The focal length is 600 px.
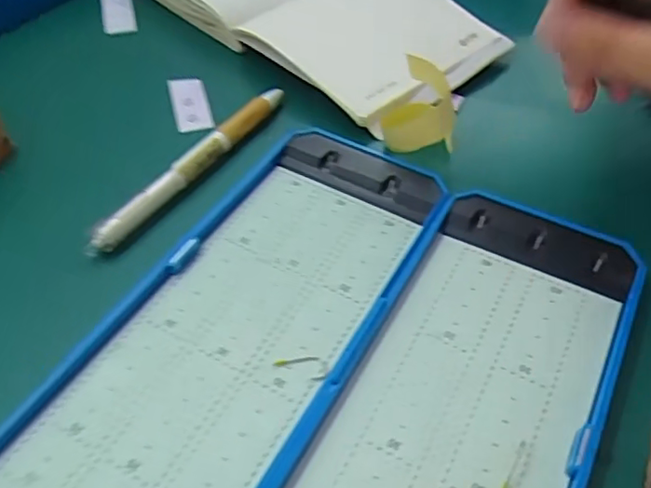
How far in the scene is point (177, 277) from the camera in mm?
254

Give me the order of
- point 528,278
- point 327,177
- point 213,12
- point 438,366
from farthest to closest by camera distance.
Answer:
point 213,12 → point 327,177 → point 528,278 → point 438,366

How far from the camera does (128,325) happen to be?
23.8cm

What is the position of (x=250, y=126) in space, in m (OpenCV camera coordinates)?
(-0.040, -0.063, 0.322)

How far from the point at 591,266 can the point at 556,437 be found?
0.083 metres

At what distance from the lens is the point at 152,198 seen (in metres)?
0.283

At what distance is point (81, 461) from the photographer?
0.666 ft

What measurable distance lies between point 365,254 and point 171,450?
115 mm

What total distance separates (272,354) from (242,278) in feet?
0.129

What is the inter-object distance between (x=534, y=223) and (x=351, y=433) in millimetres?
131

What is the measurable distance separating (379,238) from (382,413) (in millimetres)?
87

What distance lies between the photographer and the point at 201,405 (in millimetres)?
218

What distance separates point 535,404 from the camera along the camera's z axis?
0.724ft

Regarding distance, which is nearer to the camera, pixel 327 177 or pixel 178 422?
pixel 178 422

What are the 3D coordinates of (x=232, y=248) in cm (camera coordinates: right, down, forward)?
(-4.1, 0.2, 26.7)

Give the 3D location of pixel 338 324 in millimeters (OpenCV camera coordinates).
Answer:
(5, 33, 243)

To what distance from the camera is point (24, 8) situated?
39.3 cm

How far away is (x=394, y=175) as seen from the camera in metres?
0.295

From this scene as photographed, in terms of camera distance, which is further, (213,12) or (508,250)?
(213,12)

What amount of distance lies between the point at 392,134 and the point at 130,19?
0.691 ft

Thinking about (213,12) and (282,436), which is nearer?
(282,436)

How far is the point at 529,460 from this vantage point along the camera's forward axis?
0.205 m

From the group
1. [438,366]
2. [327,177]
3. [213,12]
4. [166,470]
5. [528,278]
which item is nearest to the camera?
[166,470]
